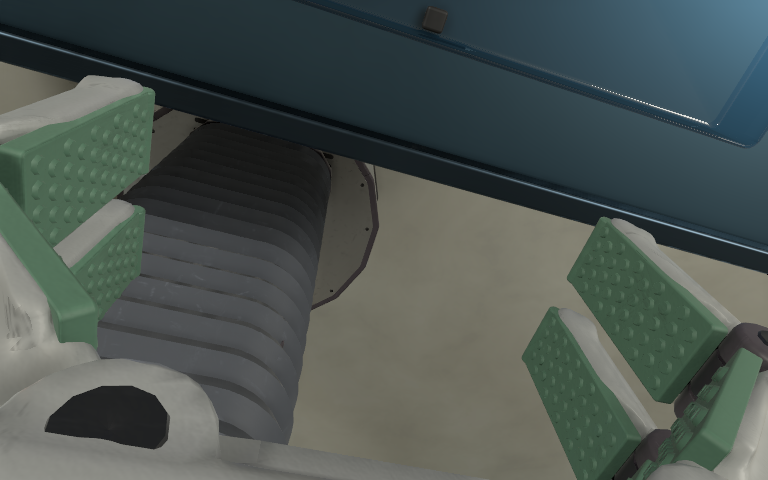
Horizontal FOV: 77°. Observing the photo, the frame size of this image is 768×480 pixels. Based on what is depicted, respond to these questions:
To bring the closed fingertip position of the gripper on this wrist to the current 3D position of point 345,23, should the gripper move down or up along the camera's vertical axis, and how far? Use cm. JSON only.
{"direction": "up", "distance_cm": 17.7}

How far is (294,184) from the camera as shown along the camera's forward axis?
85.4 centimetres

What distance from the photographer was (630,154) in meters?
0.458

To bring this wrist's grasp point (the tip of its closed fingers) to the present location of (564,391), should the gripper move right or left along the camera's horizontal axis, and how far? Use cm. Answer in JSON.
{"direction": "right", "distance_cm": 5.1}

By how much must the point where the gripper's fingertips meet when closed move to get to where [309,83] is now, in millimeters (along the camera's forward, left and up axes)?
(288, 60, 135)

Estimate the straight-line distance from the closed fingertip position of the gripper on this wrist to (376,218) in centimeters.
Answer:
100.1

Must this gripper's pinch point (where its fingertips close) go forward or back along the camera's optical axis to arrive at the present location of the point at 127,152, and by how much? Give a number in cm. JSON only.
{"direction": "back", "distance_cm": 2.7}

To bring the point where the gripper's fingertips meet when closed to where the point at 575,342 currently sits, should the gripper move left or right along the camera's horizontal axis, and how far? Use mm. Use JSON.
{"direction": "right", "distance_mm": 55}

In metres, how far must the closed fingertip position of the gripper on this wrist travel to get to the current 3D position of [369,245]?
1.033

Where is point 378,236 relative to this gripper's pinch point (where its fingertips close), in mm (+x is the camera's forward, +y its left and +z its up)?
(1315, 12, 11)

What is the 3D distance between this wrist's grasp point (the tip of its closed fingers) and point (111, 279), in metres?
0.061

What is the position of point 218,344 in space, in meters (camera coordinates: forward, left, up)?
(0.474, 0.162, -0.102)

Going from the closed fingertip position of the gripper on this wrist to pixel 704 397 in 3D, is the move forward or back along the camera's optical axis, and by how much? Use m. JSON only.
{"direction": "back", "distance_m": 0.057}

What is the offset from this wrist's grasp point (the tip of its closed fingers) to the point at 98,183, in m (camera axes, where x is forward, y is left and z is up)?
(-0.036, 0.050, 0.012)

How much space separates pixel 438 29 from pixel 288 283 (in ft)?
1.152

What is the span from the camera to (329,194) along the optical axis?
3.539 feet

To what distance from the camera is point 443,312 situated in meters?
1.587

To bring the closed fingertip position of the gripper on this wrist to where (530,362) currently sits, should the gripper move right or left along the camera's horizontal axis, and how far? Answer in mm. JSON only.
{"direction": "right", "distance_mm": 48}

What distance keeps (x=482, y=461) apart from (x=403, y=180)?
4.131 feet

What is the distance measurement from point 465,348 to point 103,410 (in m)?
1.694
